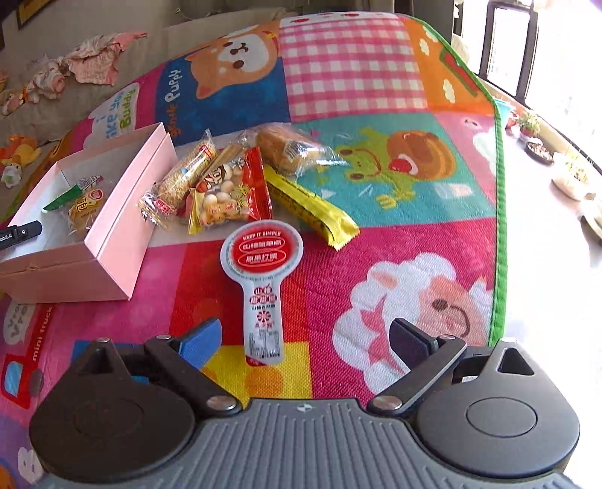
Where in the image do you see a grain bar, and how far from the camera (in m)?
(188, 177), 0.259 m

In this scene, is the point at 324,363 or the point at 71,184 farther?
the point at 71,184

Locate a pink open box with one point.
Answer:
[124, 226]

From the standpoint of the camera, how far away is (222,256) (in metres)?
0.202

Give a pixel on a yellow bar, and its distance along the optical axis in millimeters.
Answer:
(309, 207), 223 millimeters

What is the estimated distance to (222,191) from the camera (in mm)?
236

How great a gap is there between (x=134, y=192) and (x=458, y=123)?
0.395 metres

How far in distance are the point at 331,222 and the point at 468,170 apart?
187 mm

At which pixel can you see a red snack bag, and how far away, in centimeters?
[230, 192], 23.7 centimeters

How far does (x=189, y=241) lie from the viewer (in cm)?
23.6

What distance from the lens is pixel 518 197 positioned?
0.799 ft

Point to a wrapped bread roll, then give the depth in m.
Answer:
(294, 151), 0.248 m

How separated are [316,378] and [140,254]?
18.0 centimetres

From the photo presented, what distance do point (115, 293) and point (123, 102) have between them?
355 millimetres

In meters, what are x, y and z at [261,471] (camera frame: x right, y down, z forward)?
(-0.007, 0.037, 0.038)

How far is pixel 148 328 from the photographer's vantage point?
18.2 cm

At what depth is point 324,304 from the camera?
19.0 centimetres

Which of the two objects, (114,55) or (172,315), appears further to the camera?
(114,55)

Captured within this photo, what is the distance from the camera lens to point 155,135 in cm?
25.6

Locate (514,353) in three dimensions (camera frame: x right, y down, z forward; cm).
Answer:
(7.0, 3.3, 7.0)

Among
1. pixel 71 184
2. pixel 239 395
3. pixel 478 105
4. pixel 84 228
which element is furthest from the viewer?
pixel 478 105

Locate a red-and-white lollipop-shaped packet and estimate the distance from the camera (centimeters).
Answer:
(263, 278), 18.8 centimeters

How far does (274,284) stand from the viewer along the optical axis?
0.185 metres
